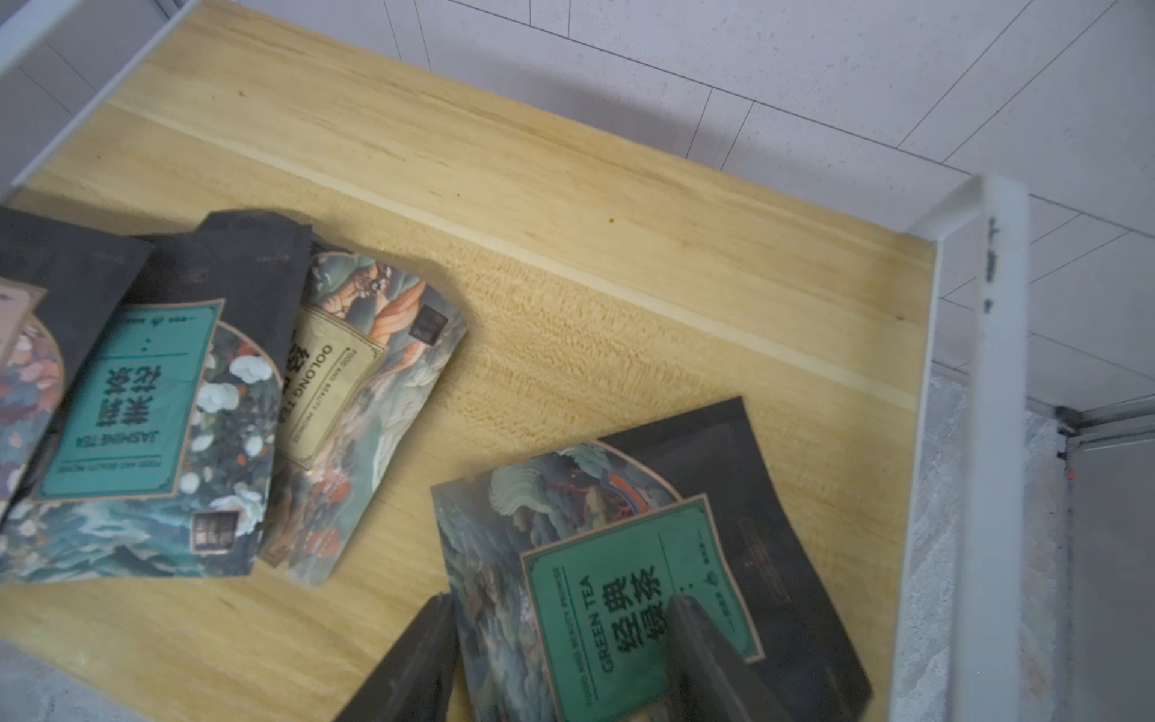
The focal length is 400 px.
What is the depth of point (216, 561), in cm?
9.4
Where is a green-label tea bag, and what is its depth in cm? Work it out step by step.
Location: (625, 562)
Endpoints: (462, 654), (805, 555)
Span in pixels = √((805 - 462)² + (654 - 555)²) = 357 px
Real span ≈ 8.8 cm
Depth = focal length · real span / span in pixels = 400 · 8.8 / 357 = 9.9 cm
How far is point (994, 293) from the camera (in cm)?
10.1
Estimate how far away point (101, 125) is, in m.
0.141
